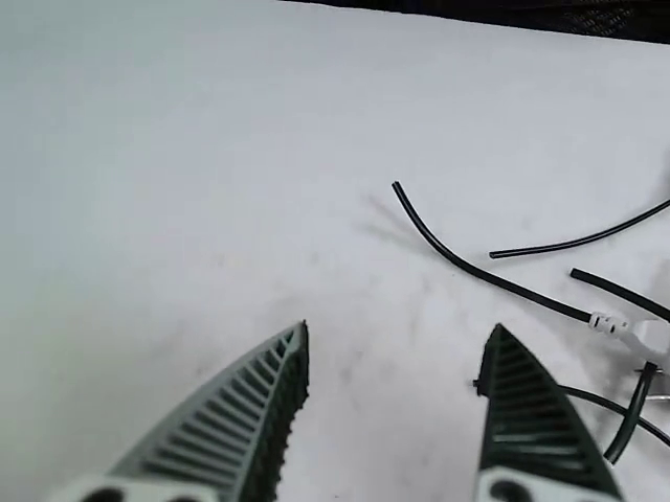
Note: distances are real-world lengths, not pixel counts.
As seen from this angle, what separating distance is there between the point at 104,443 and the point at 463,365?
0.499ft

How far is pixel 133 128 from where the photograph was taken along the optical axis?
0.940ft

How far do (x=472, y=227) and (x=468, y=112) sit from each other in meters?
0.085

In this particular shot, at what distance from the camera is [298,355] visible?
0.398ft

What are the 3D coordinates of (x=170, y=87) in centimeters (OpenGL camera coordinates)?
(-9.8, 10.0, -30.5)

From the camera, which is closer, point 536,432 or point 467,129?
point 536,432

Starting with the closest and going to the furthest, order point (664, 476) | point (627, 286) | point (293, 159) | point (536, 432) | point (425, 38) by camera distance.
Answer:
point (536, 432) → point (664, 476) → point (627, 286) → point (293, 159) → point (425, 38)

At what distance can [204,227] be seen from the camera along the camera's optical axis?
0.815 feet

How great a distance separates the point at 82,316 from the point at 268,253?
3.58 inches

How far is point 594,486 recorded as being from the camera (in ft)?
0.242

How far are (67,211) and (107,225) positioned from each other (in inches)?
0.99

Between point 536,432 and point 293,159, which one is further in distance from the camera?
point 293,159

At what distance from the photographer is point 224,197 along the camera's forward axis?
25.9 cm

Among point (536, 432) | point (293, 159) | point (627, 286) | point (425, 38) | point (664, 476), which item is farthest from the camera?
point (425, 38)

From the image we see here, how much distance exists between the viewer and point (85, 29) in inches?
13.22

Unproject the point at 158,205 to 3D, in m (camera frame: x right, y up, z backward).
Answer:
(-0.089, 0.021, -0.256)

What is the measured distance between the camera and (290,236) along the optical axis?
24.4 cm

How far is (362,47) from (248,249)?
0.560ft

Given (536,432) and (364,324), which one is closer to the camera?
(536,432)

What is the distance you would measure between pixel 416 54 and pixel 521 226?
0.143m

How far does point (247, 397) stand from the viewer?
100 mm

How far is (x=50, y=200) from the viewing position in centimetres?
25.9

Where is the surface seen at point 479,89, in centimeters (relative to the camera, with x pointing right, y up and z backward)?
(9.8, 9.8, -30.0)
